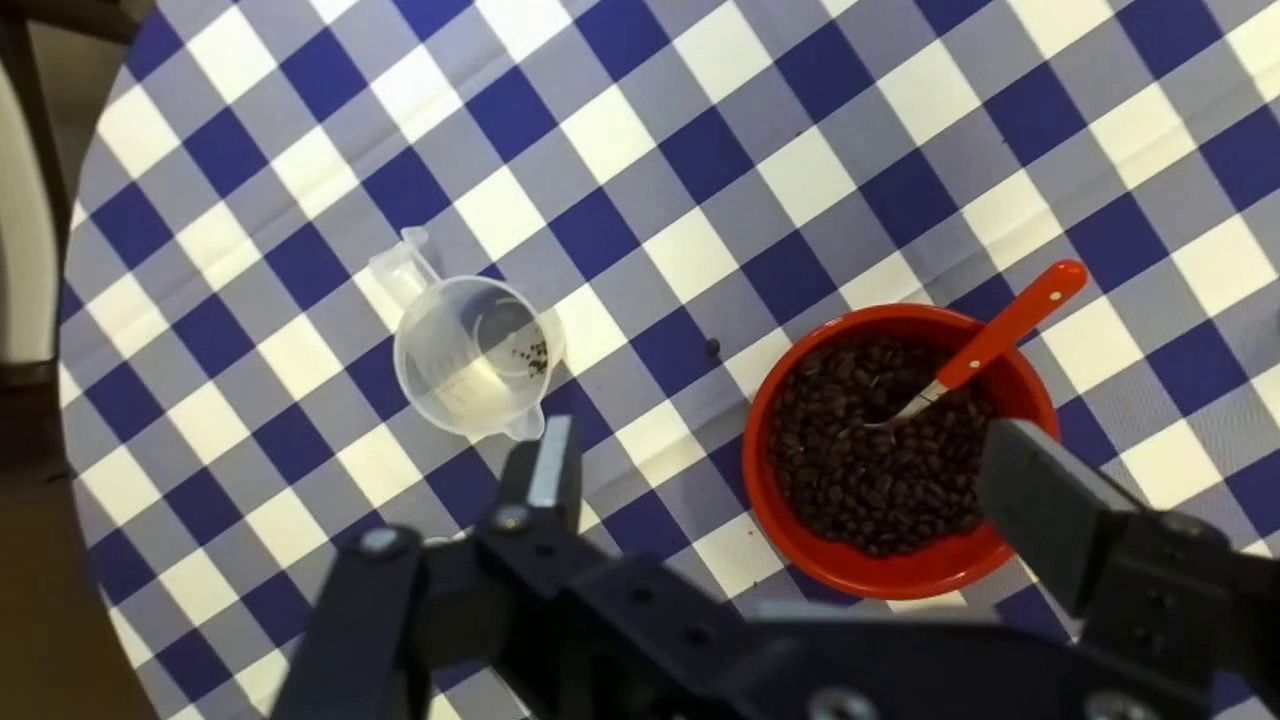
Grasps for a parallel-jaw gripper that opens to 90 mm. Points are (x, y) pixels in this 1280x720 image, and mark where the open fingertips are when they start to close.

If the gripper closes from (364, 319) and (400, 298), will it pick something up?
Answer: No

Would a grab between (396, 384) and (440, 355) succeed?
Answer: Yes

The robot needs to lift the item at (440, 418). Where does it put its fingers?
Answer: [[383, 390], [464, 371]]

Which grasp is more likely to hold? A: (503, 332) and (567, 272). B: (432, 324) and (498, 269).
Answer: A

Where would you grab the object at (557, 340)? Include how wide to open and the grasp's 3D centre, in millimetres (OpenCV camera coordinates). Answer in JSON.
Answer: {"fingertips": [[517, 318], [544, 284]], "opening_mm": 27, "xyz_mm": [-66, -36, 451]}

